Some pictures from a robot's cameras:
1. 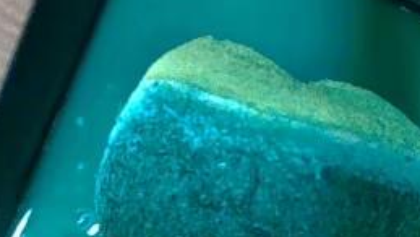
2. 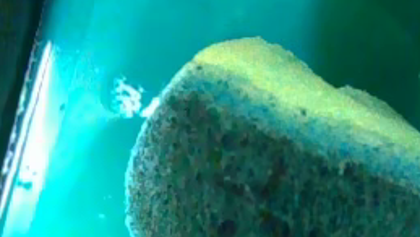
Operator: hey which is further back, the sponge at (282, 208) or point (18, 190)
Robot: point (18, 190)
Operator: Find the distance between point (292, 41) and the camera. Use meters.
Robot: 0.124
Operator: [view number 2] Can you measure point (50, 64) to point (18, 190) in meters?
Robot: 0.043
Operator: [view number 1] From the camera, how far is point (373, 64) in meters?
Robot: 0.209
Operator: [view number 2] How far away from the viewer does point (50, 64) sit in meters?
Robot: 0.145
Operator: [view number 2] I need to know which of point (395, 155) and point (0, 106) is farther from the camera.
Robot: point (0, 106)
